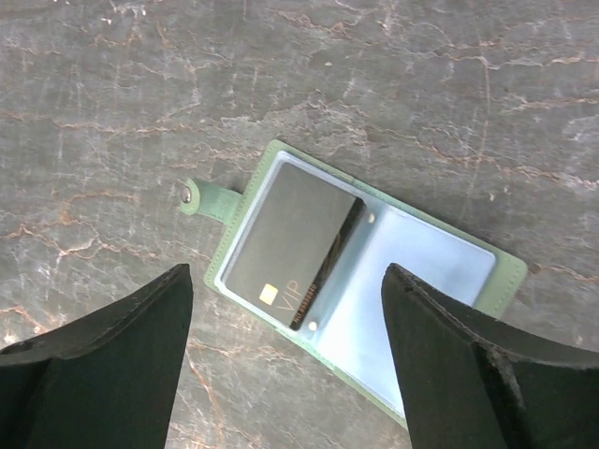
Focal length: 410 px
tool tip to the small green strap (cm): 12.5
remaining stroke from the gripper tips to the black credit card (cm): 7.0
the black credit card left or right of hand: right
